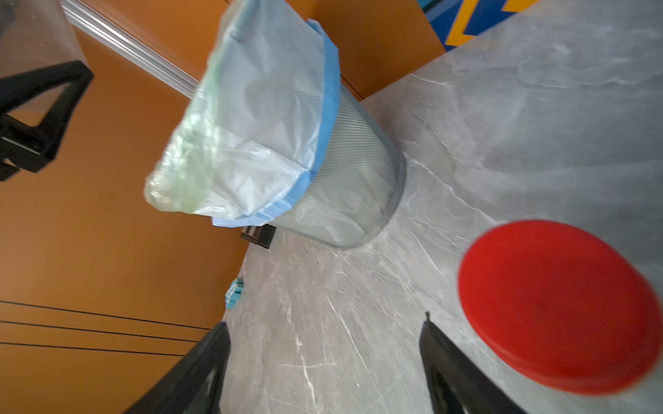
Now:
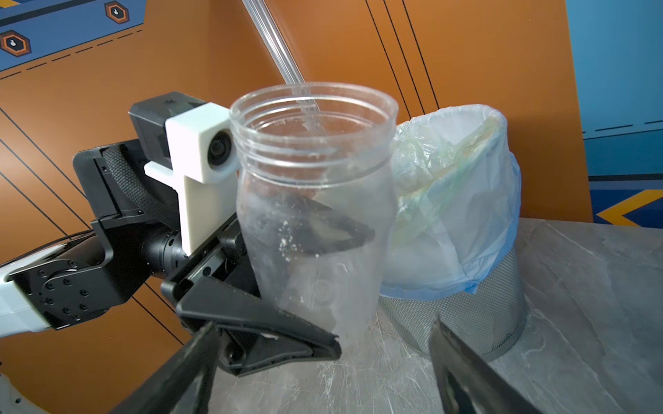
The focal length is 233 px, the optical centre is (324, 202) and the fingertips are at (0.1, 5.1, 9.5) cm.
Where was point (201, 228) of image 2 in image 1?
out of view
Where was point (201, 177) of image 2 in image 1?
out of view
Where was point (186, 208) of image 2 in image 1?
out of view
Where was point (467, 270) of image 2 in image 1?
[305, 163]
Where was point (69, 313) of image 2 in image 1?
out of view
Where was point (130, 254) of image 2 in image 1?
out of view
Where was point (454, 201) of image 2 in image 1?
[228, 104]
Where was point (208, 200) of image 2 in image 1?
out of view
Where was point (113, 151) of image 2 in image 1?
out of view
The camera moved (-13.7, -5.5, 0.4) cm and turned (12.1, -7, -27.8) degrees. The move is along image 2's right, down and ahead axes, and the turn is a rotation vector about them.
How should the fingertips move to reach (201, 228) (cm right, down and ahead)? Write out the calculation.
Match in image 1: out of view, so can't triangulate
Estimated depth ~ 14.1 cm
Right of the camera = (x - centre x) * depth / focal length = (201 - 324) * 14.1 / 233 = -7.4 cm
Down from the camera = (y - centre y) * depth / focal length = (228 - 202) * 14.1 / 233 = 1.6 cm
From the fingertips = (right, down, depth) - fingertips = (-7.4, 1.6, 14.1) - (0.1, 5.1, 9.5) = (-7.5, -3.5, 4.6) cm
Would closing now pinch that exact spot? no
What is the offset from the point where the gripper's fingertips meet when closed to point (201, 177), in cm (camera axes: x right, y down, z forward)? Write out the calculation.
Match in image 1: out of view, so can't triangulate
Estimated depth ~ 11.2 cm
Right of the camera = (x - centre x) * depth / focal length = (201 - 324) * 11.2 / 233 = -5.9 cm
Down from the camera = (y - centre y) * depth / focal length = (177 - 202) * 11.2 / 233 = -1.2 cm
From the fingertips = (right, down, depth) - fingertips = (-5.9, -1.2, 11.2) - (0.1, 5.1, 9.5) = (-6.0, -6.3, 1.7) cm
Would closing now pinch that exact spot? no
